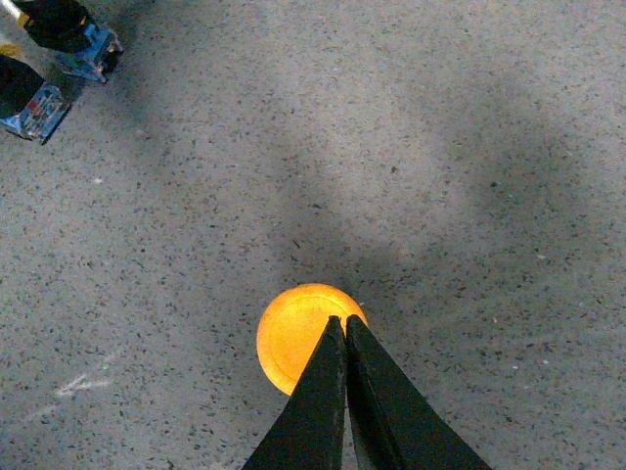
Would you say point column 581, row 260 sits under 400 millimeters away from the camera?
Yes.
Quick one: depth of point column 351, row 274 (mm)?
About 205 millimeters.
Determine whether point column 332, row 225 is located at a distance greater than 500 millimeters from the camera.
No.
Estimate how far from the lens point column 240, row 118 is. I need it in mm.
About 236 millimeters.
